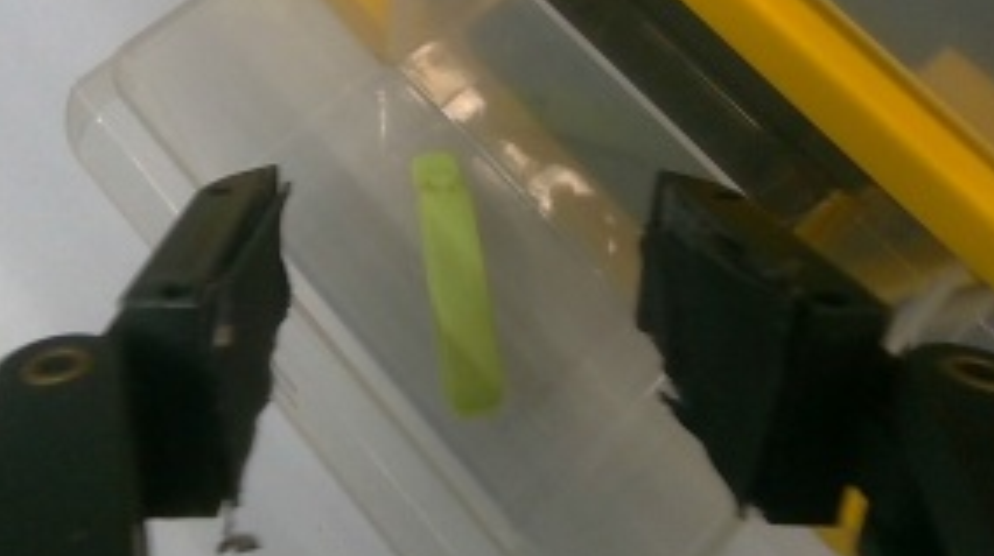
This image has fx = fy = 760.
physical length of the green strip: 3 inches
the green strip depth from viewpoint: 7 inches
